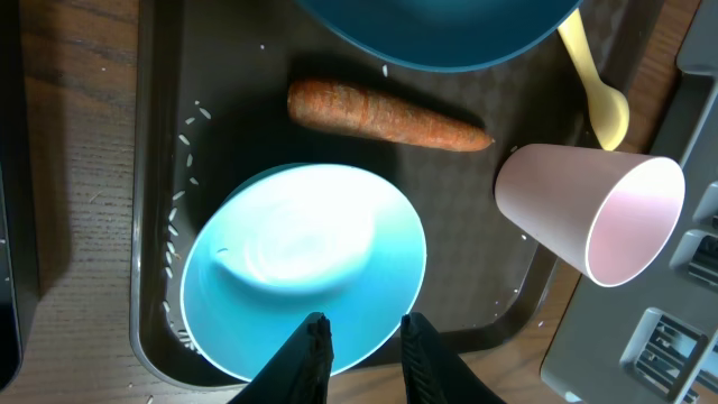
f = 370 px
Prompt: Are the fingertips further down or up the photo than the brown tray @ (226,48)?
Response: The fingertips are further down in the photo.

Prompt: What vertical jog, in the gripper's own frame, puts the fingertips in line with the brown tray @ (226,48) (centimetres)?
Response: Shift 6.2 centimetres up.

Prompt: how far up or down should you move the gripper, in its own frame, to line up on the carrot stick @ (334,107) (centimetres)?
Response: You'd move 3.7 centimetres up.

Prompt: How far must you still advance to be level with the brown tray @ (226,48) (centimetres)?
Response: The brown tray @ (226,48) is 11.0 centimetres ahead.

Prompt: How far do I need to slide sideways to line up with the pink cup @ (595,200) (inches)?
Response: Just about 4.6 inches to the right.

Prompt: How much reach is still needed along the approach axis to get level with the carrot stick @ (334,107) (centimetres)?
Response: It's 10.0 centimetres.

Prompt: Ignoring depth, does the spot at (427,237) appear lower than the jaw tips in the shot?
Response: No.

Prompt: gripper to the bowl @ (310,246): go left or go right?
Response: That's left.

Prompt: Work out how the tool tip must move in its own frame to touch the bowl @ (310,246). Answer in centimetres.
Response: It's 3.0 centimetres to the left, 4.6 centimetres down and 11.2 centimetres forward in the gripper's frame.

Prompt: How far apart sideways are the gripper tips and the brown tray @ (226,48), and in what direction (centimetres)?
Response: About 6.2 centimetres to the left, I think.

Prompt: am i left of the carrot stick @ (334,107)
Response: no

